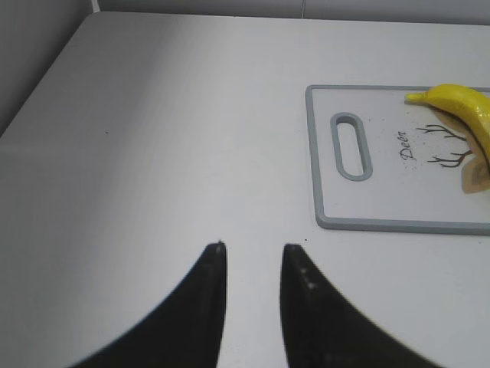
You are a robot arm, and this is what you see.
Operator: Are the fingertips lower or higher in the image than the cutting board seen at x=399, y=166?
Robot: Lower
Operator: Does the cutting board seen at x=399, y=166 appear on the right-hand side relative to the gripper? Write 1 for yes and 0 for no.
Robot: 1
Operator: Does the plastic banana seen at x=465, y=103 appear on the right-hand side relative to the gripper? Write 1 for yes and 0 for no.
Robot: 1
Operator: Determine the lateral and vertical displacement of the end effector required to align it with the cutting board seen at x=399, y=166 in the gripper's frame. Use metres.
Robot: 0.171 m to the right, 0.073 m down
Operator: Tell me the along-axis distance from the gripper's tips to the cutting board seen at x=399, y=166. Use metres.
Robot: Roughly 0.309 m
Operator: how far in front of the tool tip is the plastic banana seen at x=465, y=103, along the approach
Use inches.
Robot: Roughly 14.3 in
